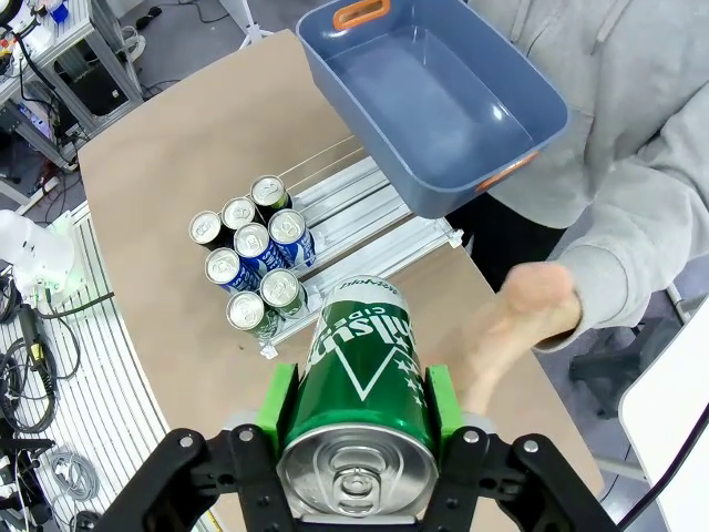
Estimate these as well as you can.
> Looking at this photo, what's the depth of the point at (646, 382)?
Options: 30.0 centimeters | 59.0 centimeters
59.0 centimeters
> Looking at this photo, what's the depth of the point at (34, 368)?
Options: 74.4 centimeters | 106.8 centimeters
74.4 centimeters
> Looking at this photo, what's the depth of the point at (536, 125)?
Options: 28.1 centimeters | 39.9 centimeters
39.9 centimeters
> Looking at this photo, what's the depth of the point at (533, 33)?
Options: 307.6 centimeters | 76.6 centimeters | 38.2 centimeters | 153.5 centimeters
38.2 centimeters
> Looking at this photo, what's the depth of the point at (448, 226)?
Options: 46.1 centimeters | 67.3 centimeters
67.3 centimeters
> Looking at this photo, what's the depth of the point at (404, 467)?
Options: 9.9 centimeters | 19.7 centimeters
9.9 centimeters
